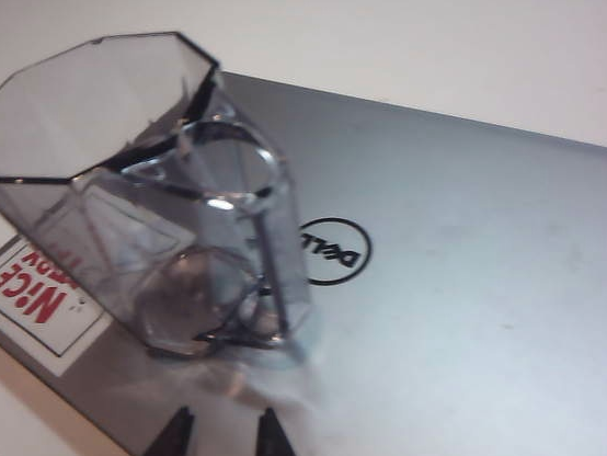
### How much should the claw move across and up or down to aim at the cup? Measure in millimeters. Digits only. Use signs: + is right and down.
-21, -32

### how far ahead along the gripper direction is the cup
Measure in millimeters. Digits only.
56

